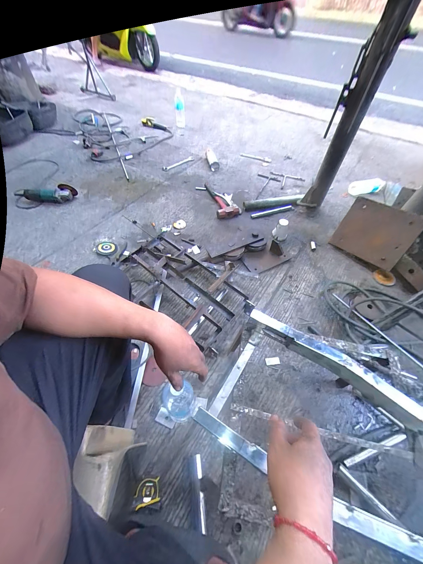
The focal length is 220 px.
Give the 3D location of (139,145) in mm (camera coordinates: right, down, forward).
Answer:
(-610, -1153, 1888)

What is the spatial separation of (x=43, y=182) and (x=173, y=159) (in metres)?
0.907

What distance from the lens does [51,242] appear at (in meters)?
1.154

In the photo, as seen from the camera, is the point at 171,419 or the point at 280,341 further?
the point at 171,419

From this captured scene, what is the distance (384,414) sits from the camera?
2.341ft

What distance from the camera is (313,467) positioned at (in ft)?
0.822

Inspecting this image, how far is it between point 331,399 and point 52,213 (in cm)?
161.3

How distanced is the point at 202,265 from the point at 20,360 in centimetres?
72.6

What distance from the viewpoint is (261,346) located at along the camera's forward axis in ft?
2.780

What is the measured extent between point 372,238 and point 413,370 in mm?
591

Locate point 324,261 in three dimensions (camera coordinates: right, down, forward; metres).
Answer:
(0.572, -0.103, 1.135)

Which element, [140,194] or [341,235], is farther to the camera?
[140,194]

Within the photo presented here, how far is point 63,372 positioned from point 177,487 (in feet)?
1.581

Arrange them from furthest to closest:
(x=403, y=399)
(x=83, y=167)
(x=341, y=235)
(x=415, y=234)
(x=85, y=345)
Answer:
(x=83, y=167) → (x=341, y=235) → (x=415, y=234) → (x=403, y=399) → (x=85, y=345)

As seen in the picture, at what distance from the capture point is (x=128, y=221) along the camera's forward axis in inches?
49.30

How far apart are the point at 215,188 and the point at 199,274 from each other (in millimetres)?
801

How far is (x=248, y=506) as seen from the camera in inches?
15.00

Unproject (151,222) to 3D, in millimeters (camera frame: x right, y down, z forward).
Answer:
(-347, -342, 1282)

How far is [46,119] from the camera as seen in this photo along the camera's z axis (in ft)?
6.144

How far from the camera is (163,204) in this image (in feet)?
4.563

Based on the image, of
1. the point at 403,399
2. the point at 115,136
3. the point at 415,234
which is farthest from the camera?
the point at 115,136

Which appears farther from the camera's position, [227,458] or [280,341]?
[280,341]

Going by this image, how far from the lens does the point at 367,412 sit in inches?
28.57
